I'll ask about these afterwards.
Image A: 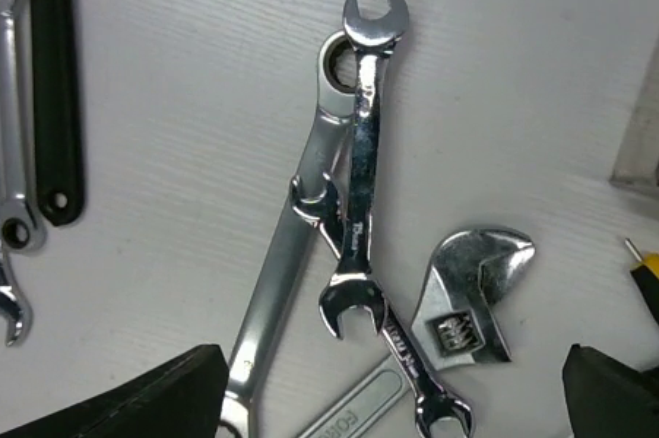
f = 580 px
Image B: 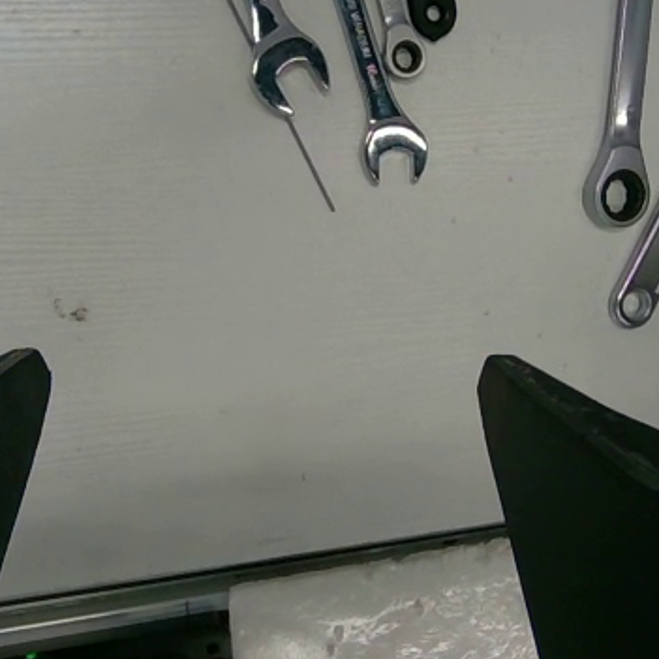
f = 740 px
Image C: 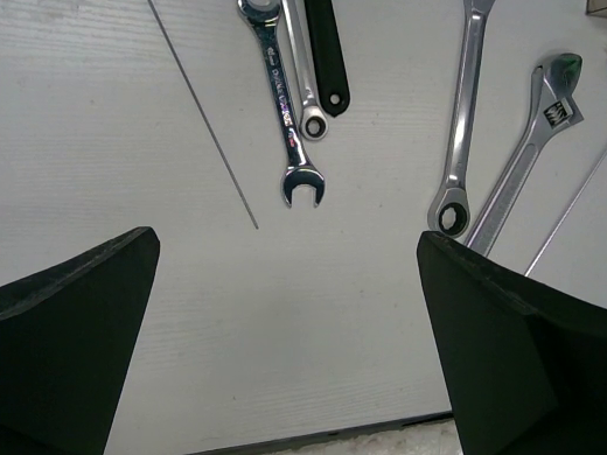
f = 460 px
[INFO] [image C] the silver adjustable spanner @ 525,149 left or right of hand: right
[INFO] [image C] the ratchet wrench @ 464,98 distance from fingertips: 0.29 m
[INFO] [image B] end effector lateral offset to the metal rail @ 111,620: left by 0.08 m
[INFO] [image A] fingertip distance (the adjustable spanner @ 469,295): 0.12 m
